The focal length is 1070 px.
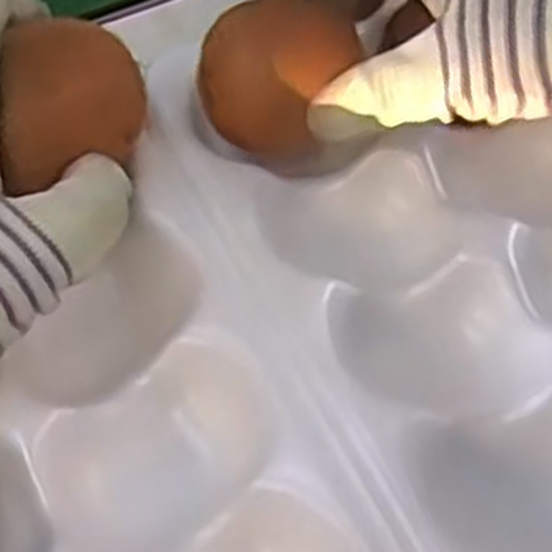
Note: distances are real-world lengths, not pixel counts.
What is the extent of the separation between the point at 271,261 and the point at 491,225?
0.246ft

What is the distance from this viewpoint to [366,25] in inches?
16.05

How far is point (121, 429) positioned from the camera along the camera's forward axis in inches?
12.03

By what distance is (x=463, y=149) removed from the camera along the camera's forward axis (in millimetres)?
387

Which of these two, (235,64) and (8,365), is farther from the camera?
(235,64)

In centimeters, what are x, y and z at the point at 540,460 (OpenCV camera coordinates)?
(7.5, 5.3, 30.7)

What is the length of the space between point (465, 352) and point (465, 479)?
0.157 ft

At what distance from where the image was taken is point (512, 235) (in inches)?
13.87

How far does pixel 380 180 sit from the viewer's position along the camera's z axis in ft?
1.208

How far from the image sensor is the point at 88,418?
0.303m

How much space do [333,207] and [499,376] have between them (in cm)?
8.0

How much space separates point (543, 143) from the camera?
0.390 metres

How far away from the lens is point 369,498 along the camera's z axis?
0.279 m

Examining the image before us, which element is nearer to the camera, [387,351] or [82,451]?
[82,451]

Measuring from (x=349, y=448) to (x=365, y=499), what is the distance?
0.051 ft

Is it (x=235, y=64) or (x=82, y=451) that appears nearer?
(x=82, y=451)

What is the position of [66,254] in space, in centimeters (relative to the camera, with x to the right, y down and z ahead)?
(-5.8, -0.6, 29.2)

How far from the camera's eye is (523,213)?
1.224ft

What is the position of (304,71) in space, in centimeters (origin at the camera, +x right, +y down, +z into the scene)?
(0.9, -6.6, 34.7)

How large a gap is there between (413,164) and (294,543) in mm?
147
